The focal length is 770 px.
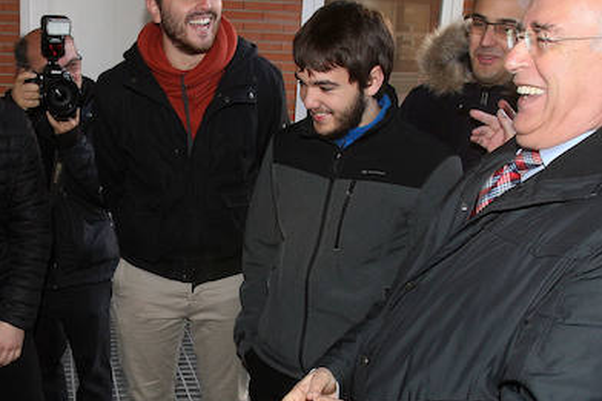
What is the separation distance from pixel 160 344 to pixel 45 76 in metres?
0.88

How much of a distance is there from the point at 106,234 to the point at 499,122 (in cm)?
130

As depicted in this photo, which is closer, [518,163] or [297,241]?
[518,163]

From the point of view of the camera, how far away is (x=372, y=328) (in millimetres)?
1507

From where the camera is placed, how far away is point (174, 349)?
2.39 m

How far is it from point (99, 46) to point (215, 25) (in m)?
3.33

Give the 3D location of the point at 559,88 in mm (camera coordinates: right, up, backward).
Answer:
(377, 160, -1266)

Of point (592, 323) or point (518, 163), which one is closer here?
point (592, 323)

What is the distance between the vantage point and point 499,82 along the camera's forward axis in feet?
8.46

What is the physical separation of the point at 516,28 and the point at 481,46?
5.0 inches

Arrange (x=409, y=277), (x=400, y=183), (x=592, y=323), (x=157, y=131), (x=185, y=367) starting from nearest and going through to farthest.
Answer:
(x=592, y=323), (x=409, y=277), (x=400, y=183), (x=157, y=131), (x=185, y=367)

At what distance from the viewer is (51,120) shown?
2267 millimetres

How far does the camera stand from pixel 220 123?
90.9 inches

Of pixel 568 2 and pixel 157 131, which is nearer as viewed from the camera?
pixel 568 2

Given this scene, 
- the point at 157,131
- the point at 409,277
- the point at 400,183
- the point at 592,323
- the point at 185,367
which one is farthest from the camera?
the point at 185,367

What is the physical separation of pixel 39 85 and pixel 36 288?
0.65 metres

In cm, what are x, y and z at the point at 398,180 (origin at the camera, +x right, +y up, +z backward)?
(23, 4, -194)

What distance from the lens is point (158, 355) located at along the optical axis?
7.71 feet

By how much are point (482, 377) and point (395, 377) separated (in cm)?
14

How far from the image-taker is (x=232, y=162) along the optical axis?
7.60 feet

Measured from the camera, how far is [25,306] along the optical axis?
202 cm

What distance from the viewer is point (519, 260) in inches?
46.4

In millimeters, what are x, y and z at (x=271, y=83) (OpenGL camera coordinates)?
(-100, 349, -2430)
